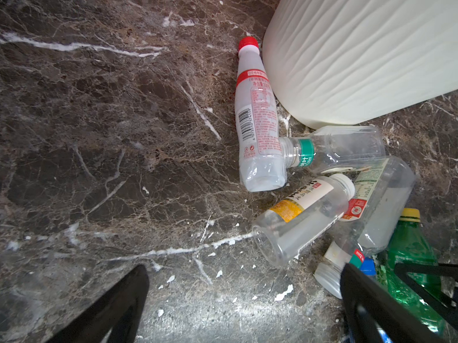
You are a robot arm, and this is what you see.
The fingertips would draw level with the cream ribbed bin seen at 392,54 after a forward move of 13 centimetres.
Measured sideways from the fingers, the position of the cream ribbed bin seen at 392,54 is 13 centimetres right.
